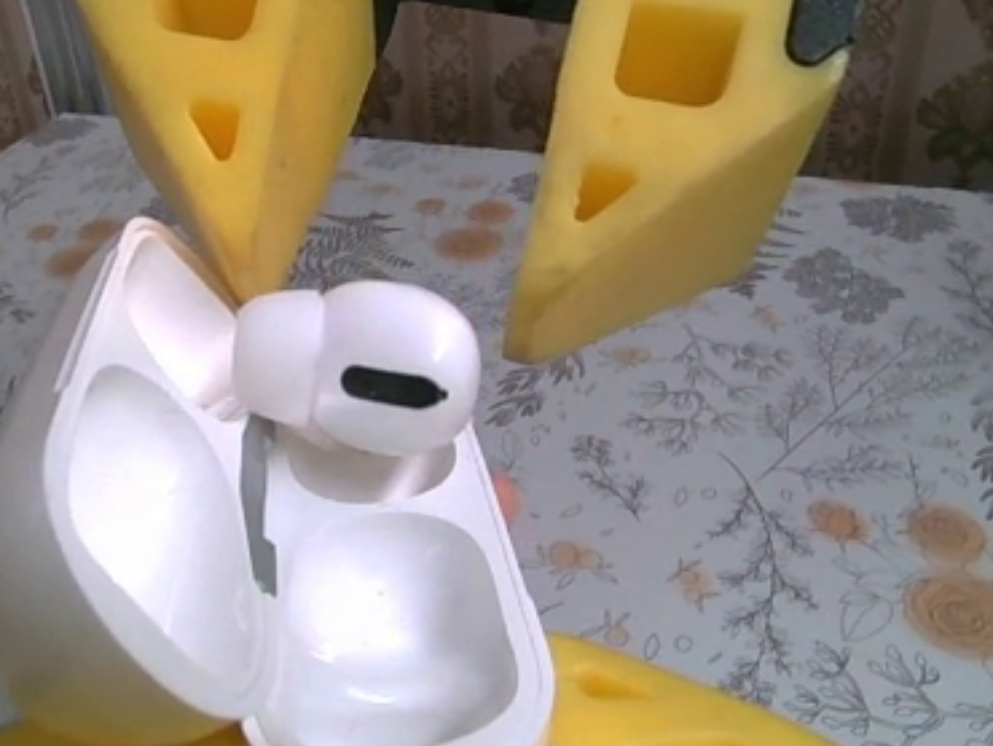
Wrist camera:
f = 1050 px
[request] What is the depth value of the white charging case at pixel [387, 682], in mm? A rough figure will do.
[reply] 73 mm
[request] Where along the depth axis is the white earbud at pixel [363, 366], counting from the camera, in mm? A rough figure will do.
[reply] 88 mm
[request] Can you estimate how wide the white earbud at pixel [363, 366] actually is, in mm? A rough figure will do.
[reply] 14 mm
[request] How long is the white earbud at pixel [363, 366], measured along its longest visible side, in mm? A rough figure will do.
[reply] 21 mm
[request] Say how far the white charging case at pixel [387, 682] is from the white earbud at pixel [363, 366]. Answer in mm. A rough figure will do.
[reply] 26 mm
